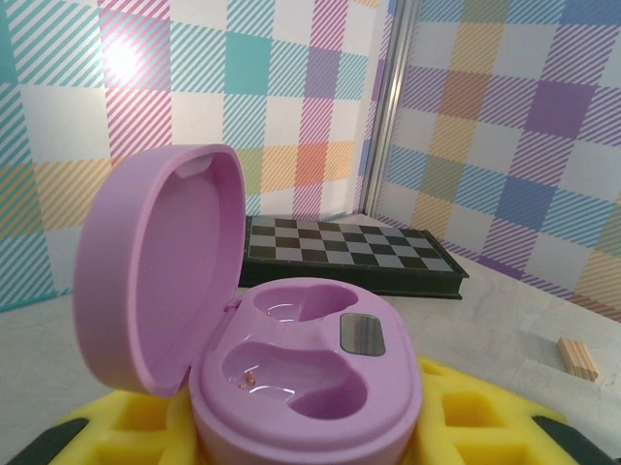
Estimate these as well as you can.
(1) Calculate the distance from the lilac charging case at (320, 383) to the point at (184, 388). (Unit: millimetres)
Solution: 24mm or so.
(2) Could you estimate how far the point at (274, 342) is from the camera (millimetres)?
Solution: The depth is 72mm.
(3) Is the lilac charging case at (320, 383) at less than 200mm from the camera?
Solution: Yes
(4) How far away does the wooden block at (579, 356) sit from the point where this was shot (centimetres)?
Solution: Somewhere near 47.7cm.
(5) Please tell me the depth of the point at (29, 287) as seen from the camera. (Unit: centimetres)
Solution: About 48.7cm.
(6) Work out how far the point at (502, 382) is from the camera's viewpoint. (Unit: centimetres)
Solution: 43.9cm, roughly.
